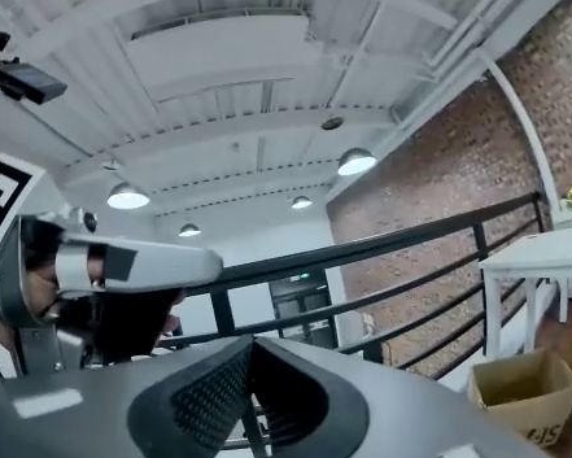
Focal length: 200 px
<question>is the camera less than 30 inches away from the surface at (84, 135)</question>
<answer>No</answer>
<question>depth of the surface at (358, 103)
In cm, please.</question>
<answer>Somewhere near 256.9 centimeters.</answer>
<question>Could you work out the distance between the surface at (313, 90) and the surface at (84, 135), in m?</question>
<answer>Roughly 2.948 meters.</answer>
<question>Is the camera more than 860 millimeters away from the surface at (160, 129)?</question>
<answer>Yes</answer>
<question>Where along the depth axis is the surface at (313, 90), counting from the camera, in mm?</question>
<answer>Somewhere near 2193 millimeters.</answer>
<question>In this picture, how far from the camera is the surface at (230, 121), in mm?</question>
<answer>About 2379 millimeters.</answer>
